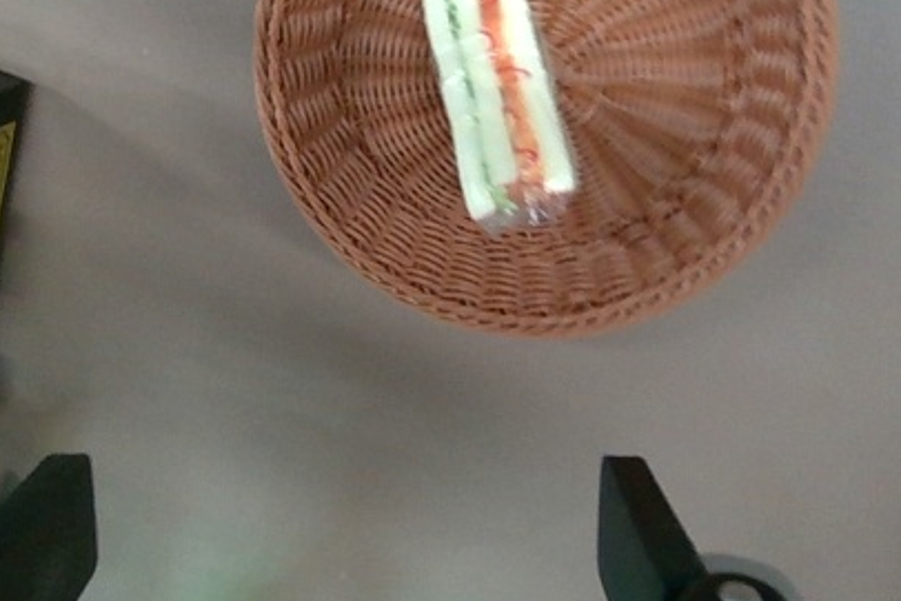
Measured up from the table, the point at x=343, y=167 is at 27 mm.
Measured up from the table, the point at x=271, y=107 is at 52 mm.
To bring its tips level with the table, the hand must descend 357 mm.
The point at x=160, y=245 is 0 mm above the table.
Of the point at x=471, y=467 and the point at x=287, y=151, the point at x=471, y=467 is lower.
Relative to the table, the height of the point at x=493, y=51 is 77 mm.
